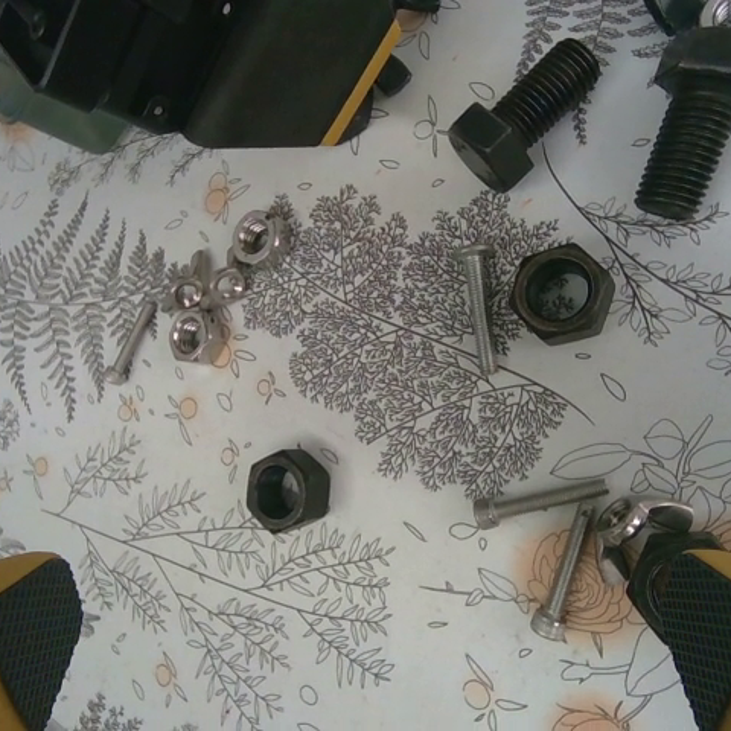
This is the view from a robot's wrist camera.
Suppose a detector swapped the horizontal pixel positions of the black nut at (287, 498) and the slim silver screw at (547, 625), with x growing rightward. Would the x-value it gives the slim silver screw at (547, 625) be too small or too large?
too small

Which is nearer the right edge of the frame, the slim silver screw at (547, 625) or the black nut at (287, 498)?
the slim silver screw

